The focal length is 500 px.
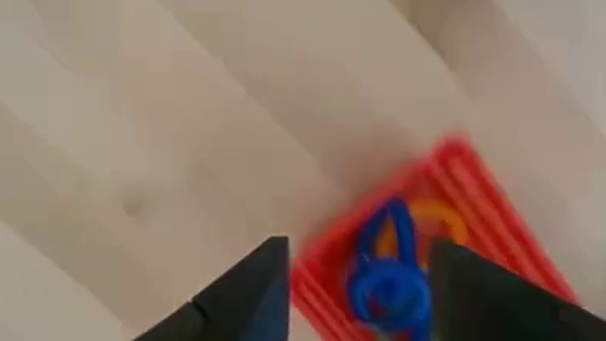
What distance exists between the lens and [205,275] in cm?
28.7

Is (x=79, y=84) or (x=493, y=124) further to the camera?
(x=493, y=124)

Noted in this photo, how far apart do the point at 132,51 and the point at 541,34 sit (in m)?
0.237

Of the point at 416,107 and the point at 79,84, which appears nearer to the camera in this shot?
the point at 79,84

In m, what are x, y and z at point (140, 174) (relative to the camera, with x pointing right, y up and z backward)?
(-0.089, -0.002, -0.278)

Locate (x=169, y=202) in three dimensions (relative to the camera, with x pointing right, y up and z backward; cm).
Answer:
(-7.4, -1.8, -28.1)

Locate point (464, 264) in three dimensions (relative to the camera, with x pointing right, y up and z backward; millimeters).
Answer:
(29, -17, -89)

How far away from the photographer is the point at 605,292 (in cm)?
32.3

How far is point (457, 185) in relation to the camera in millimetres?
290

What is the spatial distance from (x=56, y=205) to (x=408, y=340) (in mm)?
203

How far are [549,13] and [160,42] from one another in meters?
0.227

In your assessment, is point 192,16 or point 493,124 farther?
point 493,124

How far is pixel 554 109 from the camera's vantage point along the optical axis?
305 millimetres

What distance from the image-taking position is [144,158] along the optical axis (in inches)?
10.92

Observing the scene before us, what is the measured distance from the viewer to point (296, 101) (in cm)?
28.4

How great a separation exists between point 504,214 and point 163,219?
19.9 cm

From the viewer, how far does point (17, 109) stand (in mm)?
267

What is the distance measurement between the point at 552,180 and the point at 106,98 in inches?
10.52

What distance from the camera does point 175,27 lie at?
273 mm

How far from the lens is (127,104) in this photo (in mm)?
274

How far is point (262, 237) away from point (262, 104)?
0.075m
